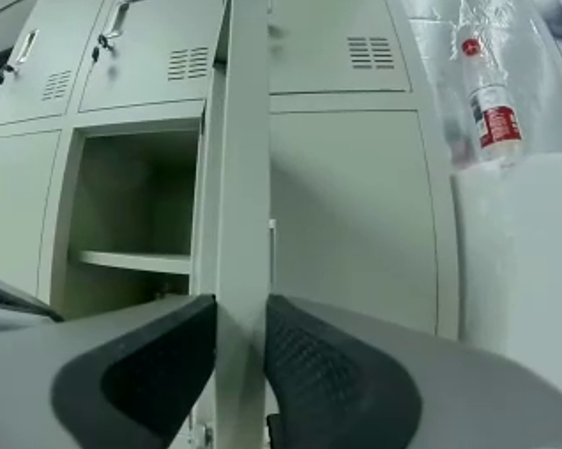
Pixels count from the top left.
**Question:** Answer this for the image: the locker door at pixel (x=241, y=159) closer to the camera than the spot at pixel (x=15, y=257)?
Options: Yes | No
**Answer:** Yes

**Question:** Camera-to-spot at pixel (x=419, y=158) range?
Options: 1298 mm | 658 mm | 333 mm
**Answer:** 333 mm

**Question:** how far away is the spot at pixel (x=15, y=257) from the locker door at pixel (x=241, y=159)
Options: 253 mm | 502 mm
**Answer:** 502 mm

